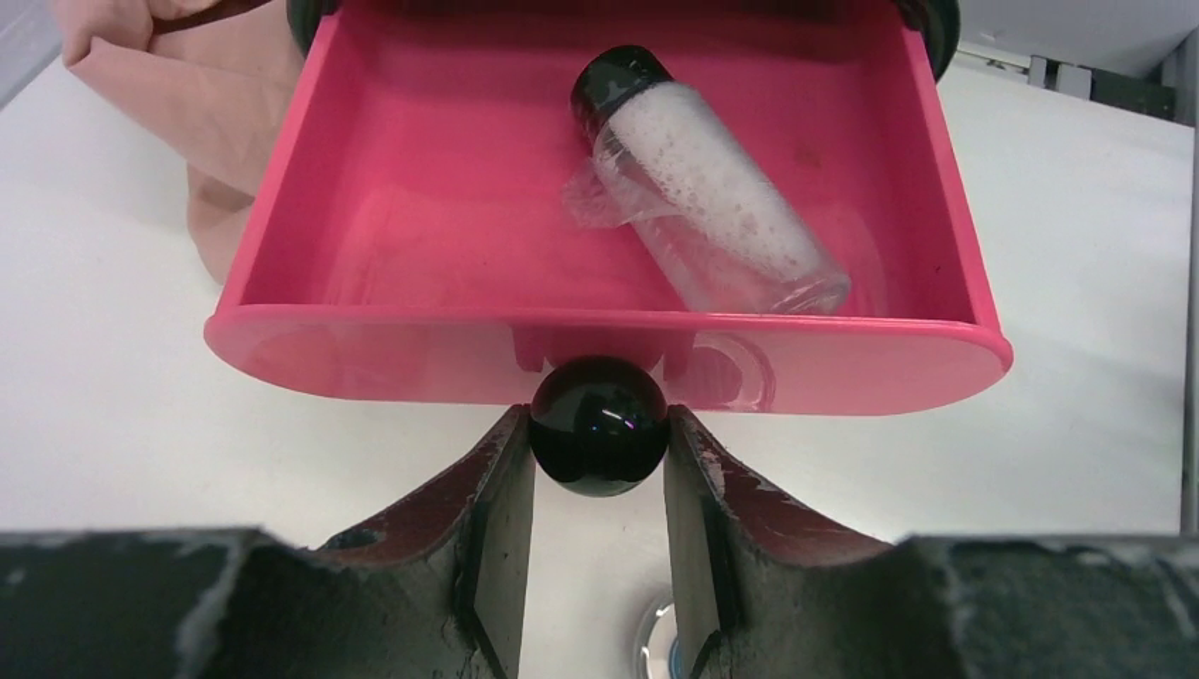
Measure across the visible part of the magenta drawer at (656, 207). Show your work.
Actual size ~ 16.9 cm
Edge pixels: (255, 207), (967, 207)
Apparent size = 967 - 255 = 712 px
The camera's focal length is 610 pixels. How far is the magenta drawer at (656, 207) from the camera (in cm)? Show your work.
Distance = focal length * actual size / apparent size = 610 * 16.9 / 712 = 14.5 cm
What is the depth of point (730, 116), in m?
0.188
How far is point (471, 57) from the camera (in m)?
0.199
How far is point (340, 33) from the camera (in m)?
0.175
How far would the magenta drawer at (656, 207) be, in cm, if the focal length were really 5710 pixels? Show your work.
Distance = focal length * actual size / apparent size = 5710 * 16.9 / 712 = 135.5 cm
